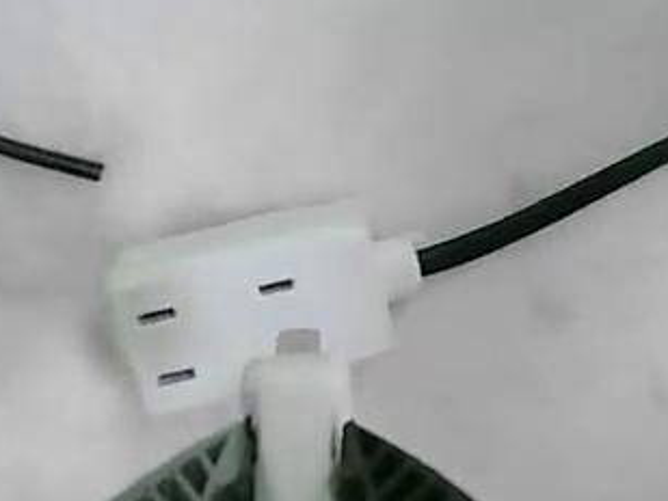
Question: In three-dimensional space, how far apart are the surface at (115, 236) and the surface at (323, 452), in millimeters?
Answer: 88 millimeters.

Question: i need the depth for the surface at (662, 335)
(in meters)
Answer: 0.196 meters.

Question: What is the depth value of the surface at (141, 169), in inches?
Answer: 7.5 inches.

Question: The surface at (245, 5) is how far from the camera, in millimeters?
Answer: 181 millimeters.

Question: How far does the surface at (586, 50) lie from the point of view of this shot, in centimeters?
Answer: 18.1 centimeters.

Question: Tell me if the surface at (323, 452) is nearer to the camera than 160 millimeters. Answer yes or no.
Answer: Yes.

